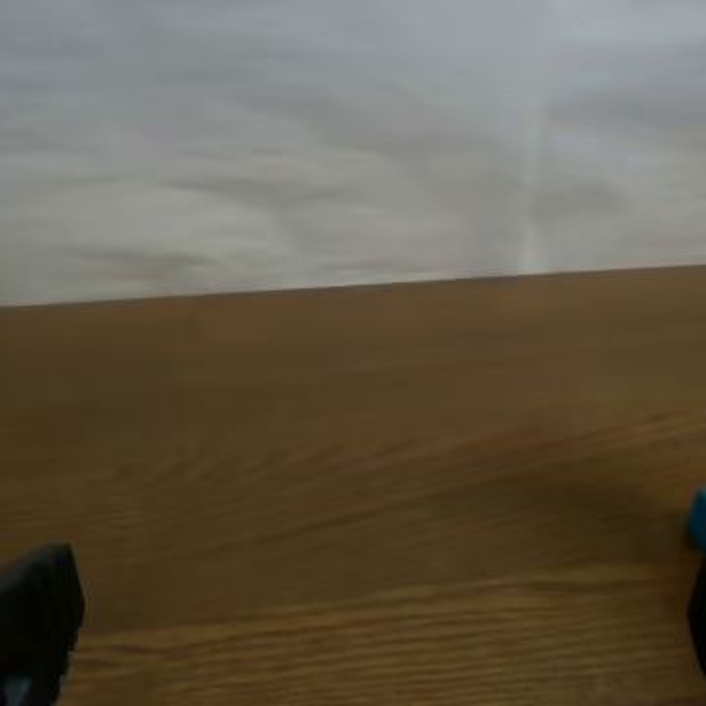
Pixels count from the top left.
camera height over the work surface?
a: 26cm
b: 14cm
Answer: a
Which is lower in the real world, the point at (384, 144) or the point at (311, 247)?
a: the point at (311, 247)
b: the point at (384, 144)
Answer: a
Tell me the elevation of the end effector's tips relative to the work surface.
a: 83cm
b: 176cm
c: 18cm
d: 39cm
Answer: c
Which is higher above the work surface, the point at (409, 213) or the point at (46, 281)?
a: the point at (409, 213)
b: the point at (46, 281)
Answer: a
